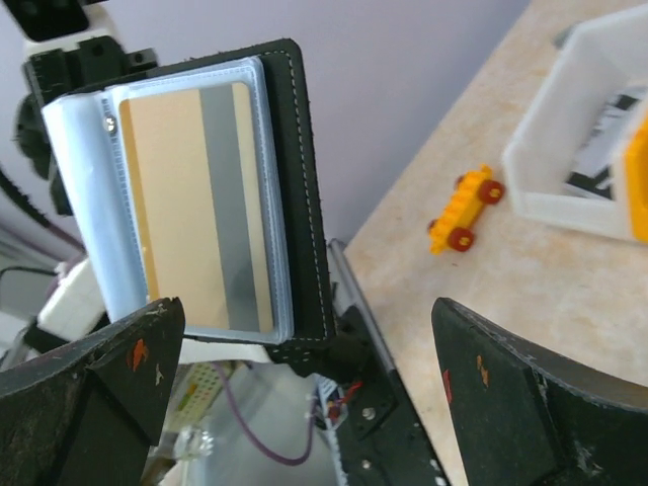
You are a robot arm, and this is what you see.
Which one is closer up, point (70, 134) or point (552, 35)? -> Point (70, 134).
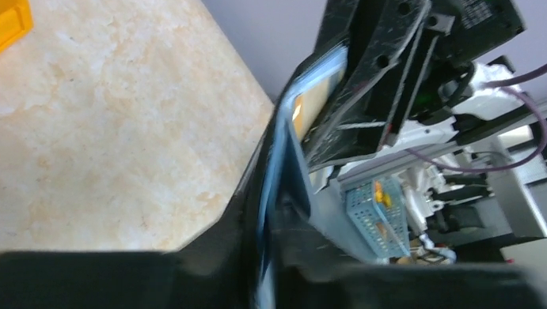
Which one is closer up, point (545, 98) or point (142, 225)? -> Point (142, 225).
